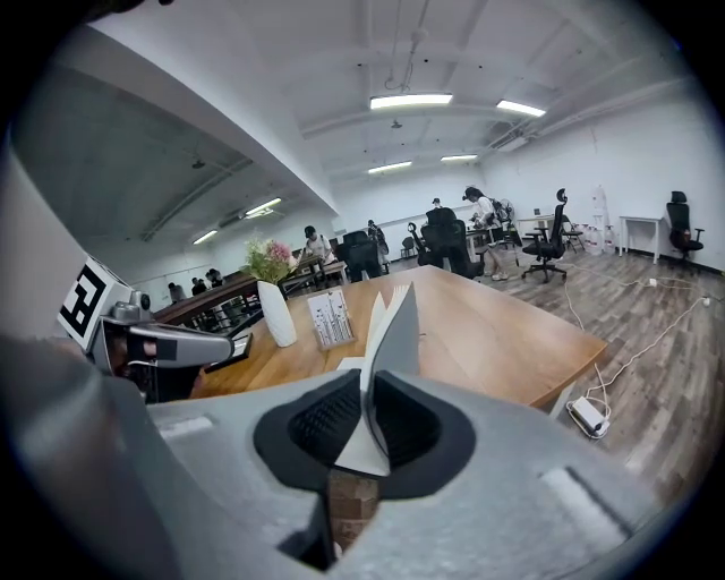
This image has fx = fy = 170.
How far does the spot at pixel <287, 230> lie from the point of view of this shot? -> 5.20 m
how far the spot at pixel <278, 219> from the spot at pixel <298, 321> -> 5.66 m
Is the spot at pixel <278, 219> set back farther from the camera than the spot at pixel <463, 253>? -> yes
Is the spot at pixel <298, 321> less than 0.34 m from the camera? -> no
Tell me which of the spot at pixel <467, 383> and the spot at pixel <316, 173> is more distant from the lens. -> the spot at pixel <316, 173>
